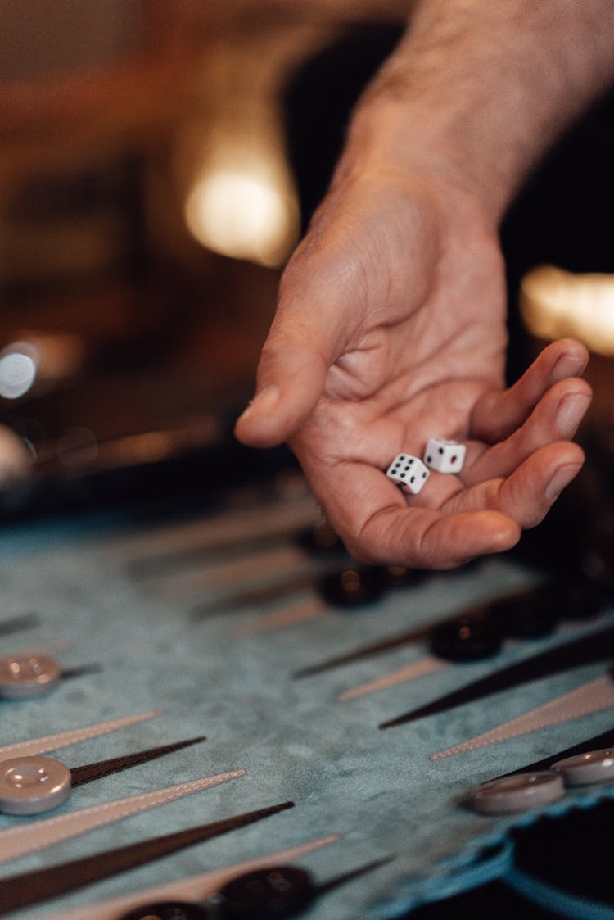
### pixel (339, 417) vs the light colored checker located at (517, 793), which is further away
pixel (339, 417)

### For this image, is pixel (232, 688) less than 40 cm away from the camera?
no

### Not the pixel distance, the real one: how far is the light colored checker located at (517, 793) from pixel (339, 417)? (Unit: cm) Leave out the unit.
17.2

